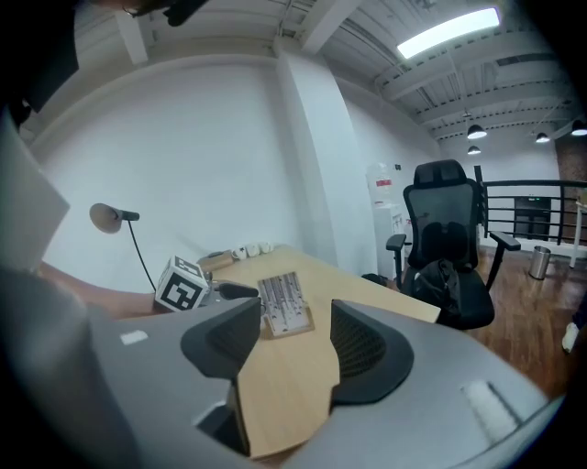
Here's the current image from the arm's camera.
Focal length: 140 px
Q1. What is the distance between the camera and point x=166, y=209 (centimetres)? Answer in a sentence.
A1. Point x=166, y=209 appears at a camera distance of 72.9 cm.

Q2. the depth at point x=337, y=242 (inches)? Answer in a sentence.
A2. The z-distance from the camera to point x=337, y=242 is 40.1 in.

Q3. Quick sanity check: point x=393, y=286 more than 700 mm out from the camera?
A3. yes

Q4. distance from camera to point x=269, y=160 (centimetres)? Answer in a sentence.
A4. Point x=269, y=160 appears at a camera distance of 99.5 cm.

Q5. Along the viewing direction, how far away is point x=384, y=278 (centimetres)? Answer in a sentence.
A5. Along the camera's viewing axis, point x=384, y=278 is 138.3 cm out.

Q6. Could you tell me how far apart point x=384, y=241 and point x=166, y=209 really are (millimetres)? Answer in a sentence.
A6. The distance of point x=384, y=241 from point x=166, y=209 is about 1930 mm.

